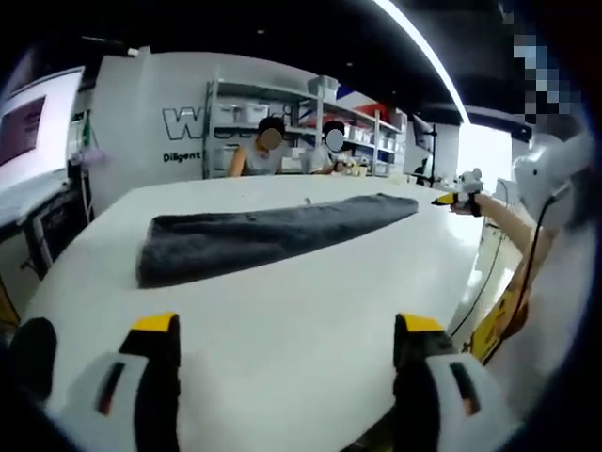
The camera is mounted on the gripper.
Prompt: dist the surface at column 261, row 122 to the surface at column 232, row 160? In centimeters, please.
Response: 40.8 cm

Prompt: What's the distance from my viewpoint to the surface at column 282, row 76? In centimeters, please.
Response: 291.2 cm

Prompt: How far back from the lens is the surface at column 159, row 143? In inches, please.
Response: 84.5 in

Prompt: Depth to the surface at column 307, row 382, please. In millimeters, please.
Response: 103 mm

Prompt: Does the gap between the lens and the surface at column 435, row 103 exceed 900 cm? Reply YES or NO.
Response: NO

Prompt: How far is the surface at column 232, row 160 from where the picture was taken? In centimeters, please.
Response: 157.9 cm

